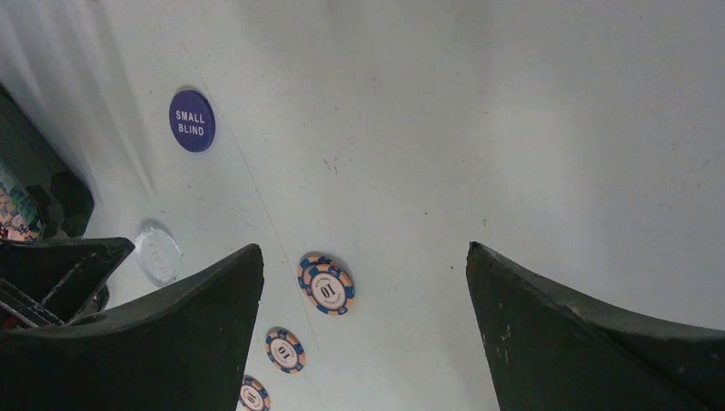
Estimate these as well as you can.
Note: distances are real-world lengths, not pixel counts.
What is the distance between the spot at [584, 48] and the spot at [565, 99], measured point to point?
0.023 m
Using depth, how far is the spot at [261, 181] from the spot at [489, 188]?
0.163 m
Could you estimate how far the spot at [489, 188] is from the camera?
0.202 m
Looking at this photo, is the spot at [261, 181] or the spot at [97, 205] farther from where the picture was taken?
the spot at [97, 205]
